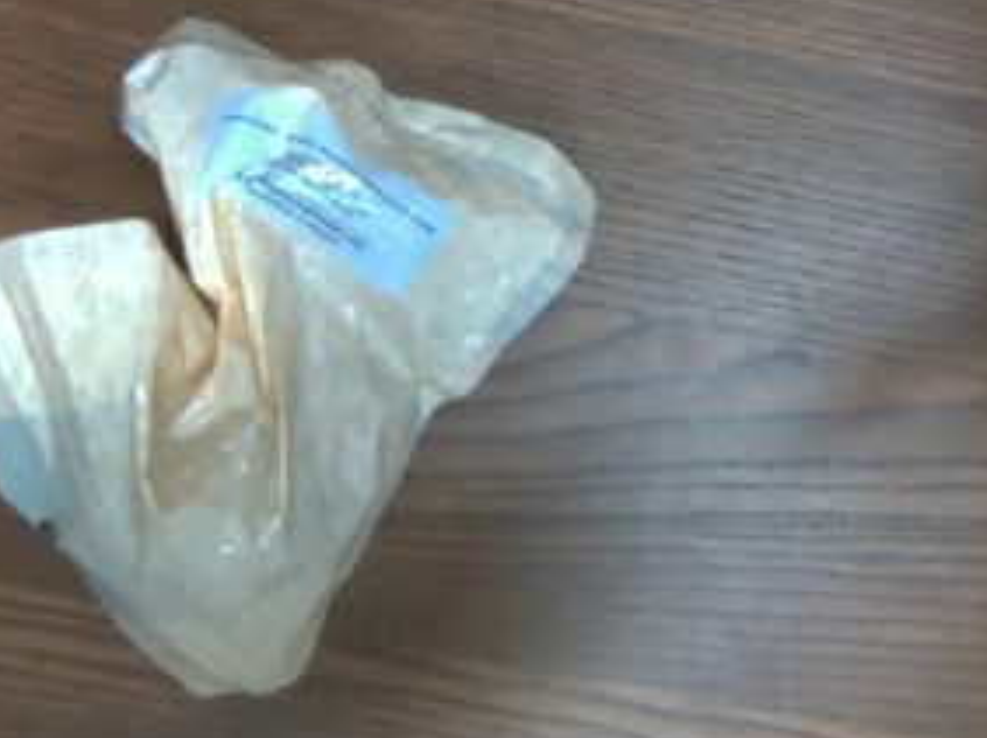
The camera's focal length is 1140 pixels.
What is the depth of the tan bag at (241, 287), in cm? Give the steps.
Real size ≈ 15.9 cm
Edges: (64, 548), (379, 86)
Size in pixels = √((379 − 64)² + (548 − 86)²) = 559 px
Distance = focal length × real size ÷ size in pixels = 1140 × 15.9 ÷ 559 = 32.4 cm
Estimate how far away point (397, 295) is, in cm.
32.8
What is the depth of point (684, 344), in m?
0.372
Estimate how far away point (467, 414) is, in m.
0.370
